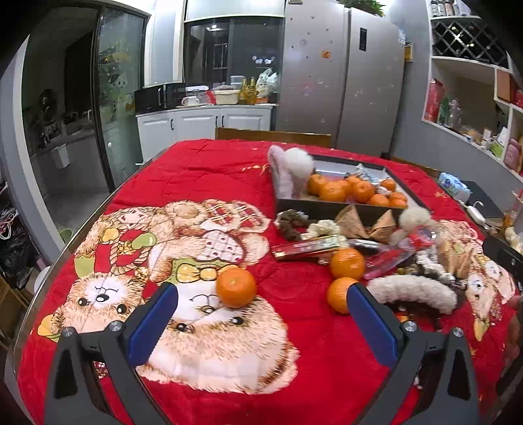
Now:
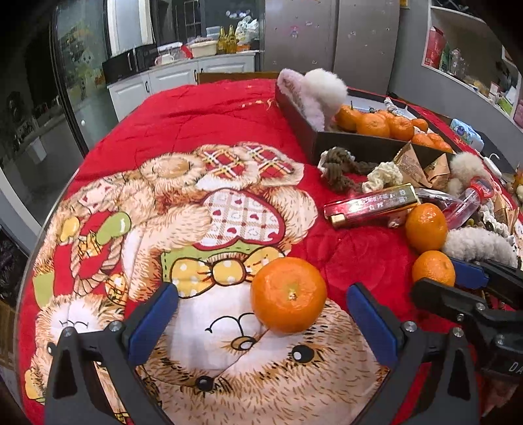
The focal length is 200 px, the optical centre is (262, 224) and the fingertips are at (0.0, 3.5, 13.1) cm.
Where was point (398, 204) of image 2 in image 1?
[323, 248]
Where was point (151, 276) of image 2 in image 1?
[165, 270]
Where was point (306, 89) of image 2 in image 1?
[283, 164]
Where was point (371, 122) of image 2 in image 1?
[329, 189]
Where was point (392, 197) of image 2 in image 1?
[319, 243]
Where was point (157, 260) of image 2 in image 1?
[170, 262]
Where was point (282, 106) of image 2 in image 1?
[271, 173]
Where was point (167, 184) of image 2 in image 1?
[182, 221]
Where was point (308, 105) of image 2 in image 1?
[282, 177]
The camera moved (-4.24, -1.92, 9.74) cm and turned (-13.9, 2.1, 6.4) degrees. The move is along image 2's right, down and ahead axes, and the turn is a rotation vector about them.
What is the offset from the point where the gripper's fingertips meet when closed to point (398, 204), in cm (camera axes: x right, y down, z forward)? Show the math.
Match in image 1: (323, 248)
Lens distortion: too large to triangulate
Depth: about 12.6 cm
Right of the camera: about 10.4 cm
Down from the camera: about -1.5 cm
Offset = (right, down, depth) - fingertips = (10.4, -1.5, 12.6) - (0.0, 3.5, 13.1) = (10.4, -5.0, -0.5) cm
Between the fingers? no
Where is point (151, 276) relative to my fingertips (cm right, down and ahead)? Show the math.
Match in image 1: (165, 270)
Lens distortion: noticeable, but triangulation still works here
Without the rotation = (165, 270) rotated by (13.9, -2.1, -6.4) degrees = (162, 232)
Parallax in y = 232 - 276 = -44 px
Pixels from centre = 232 - 224 = 8 px
Depth = (focal length * move down - pixels from centre * move ahead) / parallax = (200 * (-1.92) - 8 * 9.74) / (-44) = (-384 - 77.92) / (-44) = -461.92 / (-44) = 10.5 cm
Right of the camera: about -6.7 cm
Down from the camera: about 3.2 cm
Offset = (right, down, depth) - fingertips = (-6.7, 3.2, 10.5) - (0.0, 3.5, 13.1) = (-6.7, -0.3, -2.6) cm
Between the fingers? no
